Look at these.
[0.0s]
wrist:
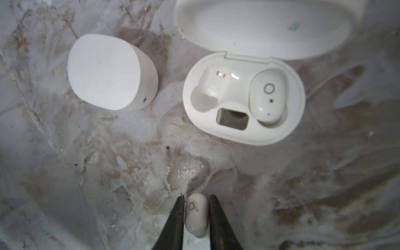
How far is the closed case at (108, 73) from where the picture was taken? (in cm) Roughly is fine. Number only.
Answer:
8
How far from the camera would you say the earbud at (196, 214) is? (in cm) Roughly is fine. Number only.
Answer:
9
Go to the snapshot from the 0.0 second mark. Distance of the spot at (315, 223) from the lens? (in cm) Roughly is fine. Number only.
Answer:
8
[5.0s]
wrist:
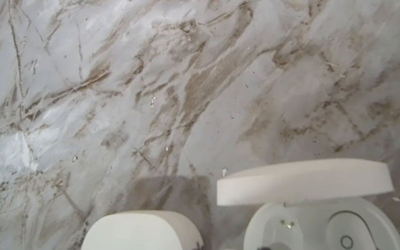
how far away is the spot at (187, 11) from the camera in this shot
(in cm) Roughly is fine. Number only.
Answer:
19
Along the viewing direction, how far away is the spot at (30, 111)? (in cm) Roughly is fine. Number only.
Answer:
25
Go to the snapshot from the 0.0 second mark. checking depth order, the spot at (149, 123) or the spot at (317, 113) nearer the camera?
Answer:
spot at (317, 113)
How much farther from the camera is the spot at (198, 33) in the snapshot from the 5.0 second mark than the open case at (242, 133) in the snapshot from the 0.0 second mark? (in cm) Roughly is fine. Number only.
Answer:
11
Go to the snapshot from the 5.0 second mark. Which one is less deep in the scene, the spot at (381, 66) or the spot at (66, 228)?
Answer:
spot at (381, 66)
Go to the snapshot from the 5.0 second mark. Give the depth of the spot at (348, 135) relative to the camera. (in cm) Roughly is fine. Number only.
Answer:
14
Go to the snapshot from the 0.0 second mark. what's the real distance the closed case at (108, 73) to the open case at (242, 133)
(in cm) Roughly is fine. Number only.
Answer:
8
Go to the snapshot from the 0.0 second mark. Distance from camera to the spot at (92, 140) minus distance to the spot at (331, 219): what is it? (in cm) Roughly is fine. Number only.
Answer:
5
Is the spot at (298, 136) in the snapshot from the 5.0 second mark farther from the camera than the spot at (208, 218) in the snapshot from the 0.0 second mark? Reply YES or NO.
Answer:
YES
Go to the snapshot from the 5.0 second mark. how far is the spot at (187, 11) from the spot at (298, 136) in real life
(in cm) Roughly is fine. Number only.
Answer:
10
